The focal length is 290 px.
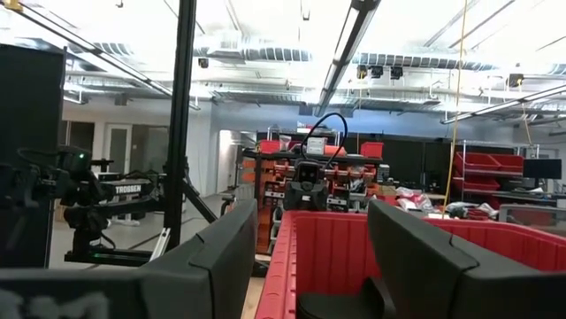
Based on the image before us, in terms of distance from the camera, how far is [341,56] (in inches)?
117.36

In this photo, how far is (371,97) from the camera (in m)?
5.120

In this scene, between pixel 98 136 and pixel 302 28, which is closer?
pixel 302 28

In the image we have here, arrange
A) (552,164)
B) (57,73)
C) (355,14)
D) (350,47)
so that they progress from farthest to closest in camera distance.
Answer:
(552,164) → (350,47) → (355,14) → (57,73)

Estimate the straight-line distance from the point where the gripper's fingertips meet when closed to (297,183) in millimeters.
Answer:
477

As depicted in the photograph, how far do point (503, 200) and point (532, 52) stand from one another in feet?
6.824

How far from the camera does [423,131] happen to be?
520.4 cm

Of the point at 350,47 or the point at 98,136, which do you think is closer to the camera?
the point at 350,47

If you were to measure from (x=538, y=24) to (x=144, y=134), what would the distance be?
620.4cm

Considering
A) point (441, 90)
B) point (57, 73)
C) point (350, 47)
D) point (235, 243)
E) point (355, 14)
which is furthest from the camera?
point (441, 90)

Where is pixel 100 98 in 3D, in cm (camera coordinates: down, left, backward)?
(-120.4, 355.8, -549.3)

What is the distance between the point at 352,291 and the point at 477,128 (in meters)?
5.881

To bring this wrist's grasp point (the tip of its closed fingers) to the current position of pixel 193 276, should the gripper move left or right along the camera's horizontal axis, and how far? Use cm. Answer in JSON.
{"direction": "left", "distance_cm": 2.8}

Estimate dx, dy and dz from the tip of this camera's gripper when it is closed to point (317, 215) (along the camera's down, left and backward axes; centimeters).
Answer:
(7.8, -4.9, -39.6)

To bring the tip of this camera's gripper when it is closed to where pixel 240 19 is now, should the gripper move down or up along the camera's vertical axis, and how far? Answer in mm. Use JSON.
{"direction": "up", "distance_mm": 1951}

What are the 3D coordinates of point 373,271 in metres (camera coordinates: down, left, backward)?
(0.194, -0.157, -0.500)

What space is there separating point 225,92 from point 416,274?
18.642ft

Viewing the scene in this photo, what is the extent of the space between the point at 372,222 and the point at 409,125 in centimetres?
565.6

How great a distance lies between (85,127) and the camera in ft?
17.555

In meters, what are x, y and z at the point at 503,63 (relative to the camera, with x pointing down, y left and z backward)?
(-1.343, -3.021, -3.895)

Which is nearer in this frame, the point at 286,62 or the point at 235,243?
the point at 235,243

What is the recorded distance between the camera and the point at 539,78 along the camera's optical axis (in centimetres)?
422.8

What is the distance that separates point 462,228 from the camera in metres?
0.516

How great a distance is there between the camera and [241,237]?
0.081m

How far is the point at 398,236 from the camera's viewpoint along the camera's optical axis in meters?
0.081

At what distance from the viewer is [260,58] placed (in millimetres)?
4273

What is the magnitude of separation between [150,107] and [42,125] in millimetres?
4146
